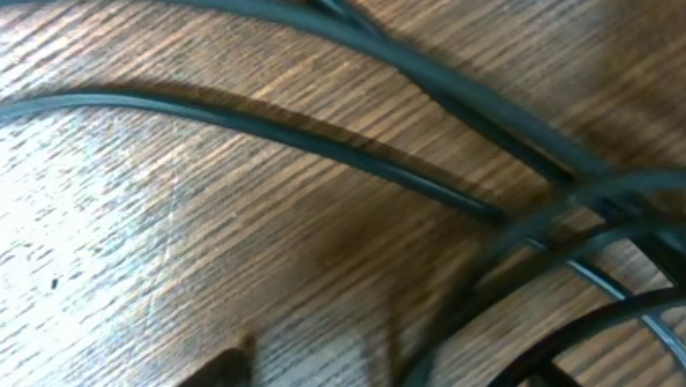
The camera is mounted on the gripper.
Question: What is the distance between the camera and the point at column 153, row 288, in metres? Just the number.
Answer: 0.098

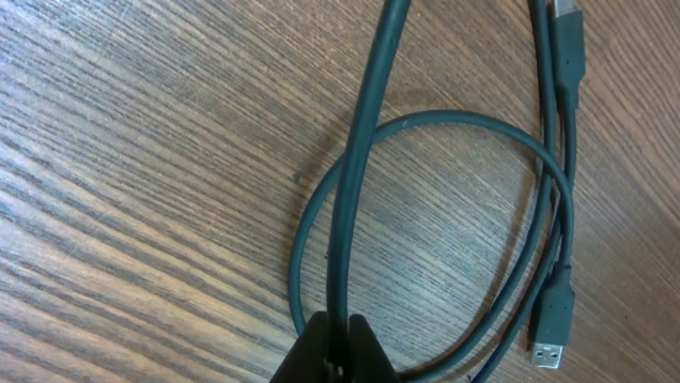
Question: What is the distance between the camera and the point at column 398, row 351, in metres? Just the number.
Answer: 0.158

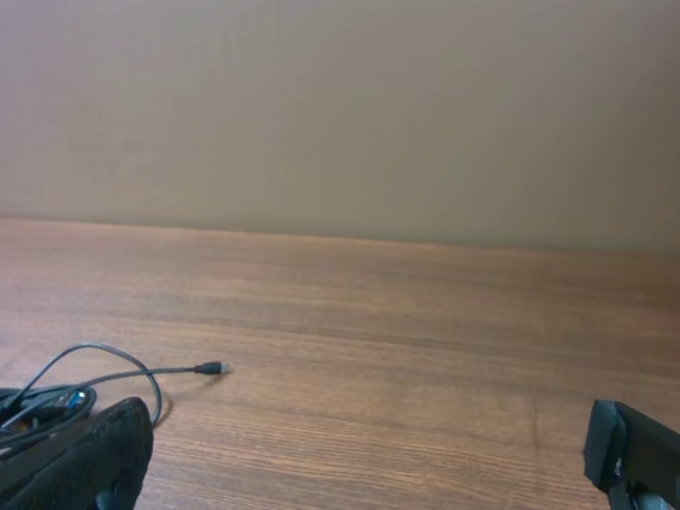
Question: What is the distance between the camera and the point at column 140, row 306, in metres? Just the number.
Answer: 0.503

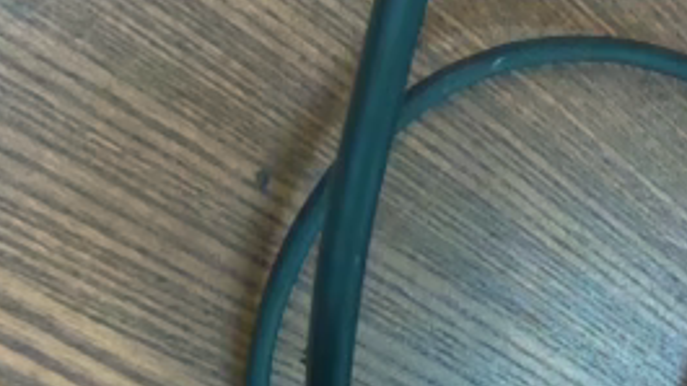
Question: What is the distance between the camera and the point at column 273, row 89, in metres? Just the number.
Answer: 0.123

